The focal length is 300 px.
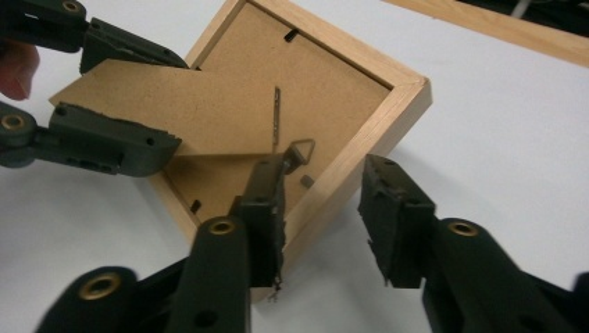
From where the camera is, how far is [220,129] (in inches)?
5.12

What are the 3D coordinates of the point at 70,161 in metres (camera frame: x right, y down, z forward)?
(-0.077, -0.002, 0.103)

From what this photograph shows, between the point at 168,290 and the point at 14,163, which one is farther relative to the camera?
the point at 14,163

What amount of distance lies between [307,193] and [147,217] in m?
0.109

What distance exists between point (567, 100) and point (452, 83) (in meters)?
0.084

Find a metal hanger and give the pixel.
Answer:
(296, 153)

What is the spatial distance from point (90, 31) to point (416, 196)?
0.425 ft

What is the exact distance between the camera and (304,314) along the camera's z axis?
0.475 feet

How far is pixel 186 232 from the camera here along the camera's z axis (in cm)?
13.6

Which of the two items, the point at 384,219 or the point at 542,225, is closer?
the point at 384,219

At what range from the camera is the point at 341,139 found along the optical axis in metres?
0.126

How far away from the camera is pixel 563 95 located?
9.18 inches

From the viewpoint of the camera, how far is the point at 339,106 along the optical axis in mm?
129

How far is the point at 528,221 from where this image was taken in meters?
0.171

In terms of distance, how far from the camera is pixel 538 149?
202 mm

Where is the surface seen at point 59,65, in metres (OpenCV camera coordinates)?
(-0.212, -0.091, 0.270)

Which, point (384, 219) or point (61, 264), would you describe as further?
point (61, 264)

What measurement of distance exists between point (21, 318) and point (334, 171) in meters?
0.166
